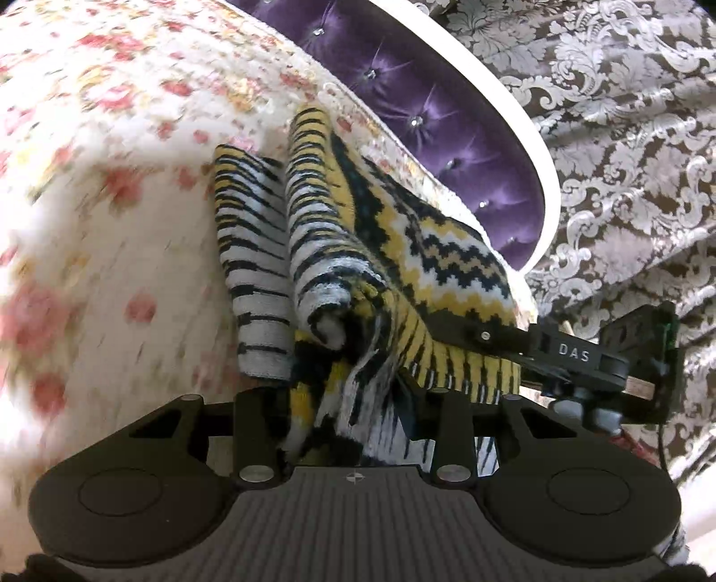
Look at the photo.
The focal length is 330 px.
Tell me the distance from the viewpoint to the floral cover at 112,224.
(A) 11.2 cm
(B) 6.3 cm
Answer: A
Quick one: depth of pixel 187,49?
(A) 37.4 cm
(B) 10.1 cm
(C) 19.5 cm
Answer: C
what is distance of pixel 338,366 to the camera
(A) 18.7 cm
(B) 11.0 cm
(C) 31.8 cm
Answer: B
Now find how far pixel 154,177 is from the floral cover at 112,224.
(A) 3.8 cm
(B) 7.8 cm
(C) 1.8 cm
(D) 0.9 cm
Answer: A
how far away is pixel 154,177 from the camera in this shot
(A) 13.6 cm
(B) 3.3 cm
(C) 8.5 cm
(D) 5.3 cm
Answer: A
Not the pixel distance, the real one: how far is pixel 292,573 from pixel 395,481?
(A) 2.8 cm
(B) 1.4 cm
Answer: A
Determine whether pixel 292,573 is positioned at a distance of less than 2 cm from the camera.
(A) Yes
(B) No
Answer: B
